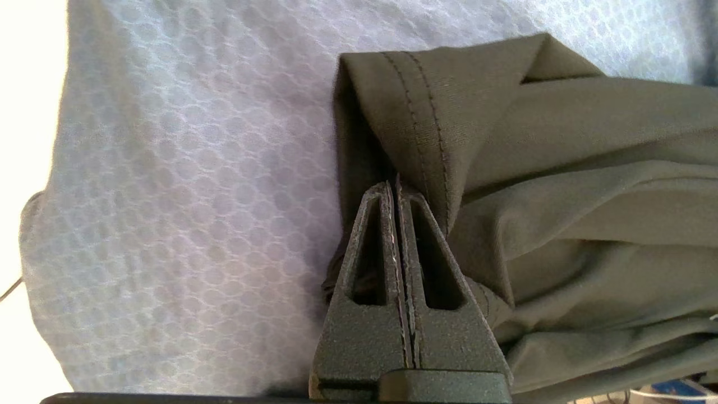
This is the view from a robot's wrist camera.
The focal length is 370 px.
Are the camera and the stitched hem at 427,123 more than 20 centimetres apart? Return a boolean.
False

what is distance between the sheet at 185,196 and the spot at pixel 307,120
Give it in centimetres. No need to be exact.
5 centimetres.

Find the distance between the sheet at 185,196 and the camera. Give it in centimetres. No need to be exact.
12 centimetres.

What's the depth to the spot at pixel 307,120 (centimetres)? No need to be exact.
13 centimetres.

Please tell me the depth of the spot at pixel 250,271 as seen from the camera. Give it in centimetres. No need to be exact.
13 centimetres.

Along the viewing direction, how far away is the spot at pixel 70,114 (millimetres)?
137 millimetres.

